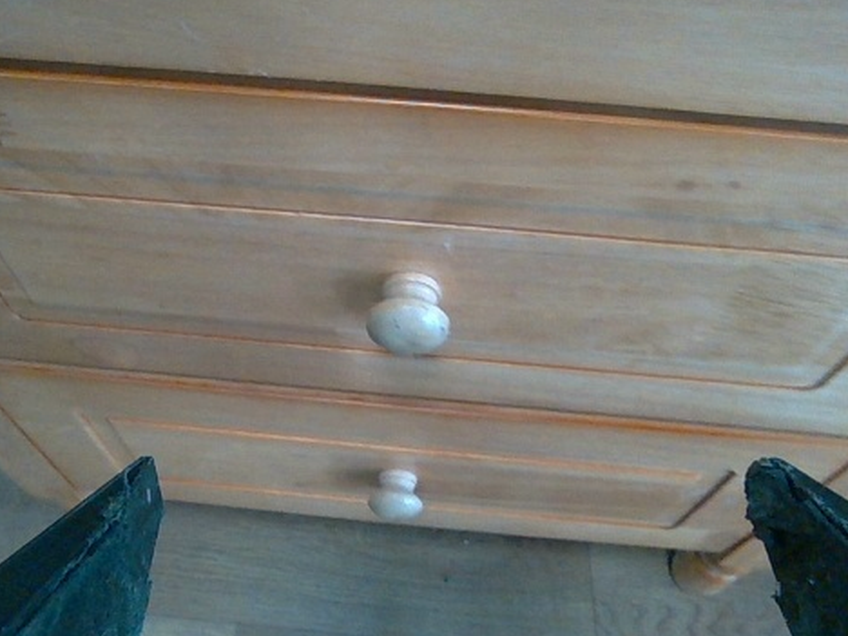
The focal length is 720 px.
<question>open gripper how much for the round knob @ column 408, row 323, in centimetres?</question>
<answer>2.2 centimetres</answer>
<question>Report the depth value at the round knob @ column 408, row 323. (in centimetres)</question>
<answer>21.4 centimetres</answer>
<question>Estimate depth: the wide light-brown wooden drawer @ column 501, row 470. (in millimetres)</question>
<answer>334 millimetres</answer>
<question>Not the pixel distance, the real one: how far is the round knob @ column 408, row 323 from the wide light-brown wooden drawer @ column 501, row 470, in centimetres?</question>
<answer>14.6 centimetres</answer>
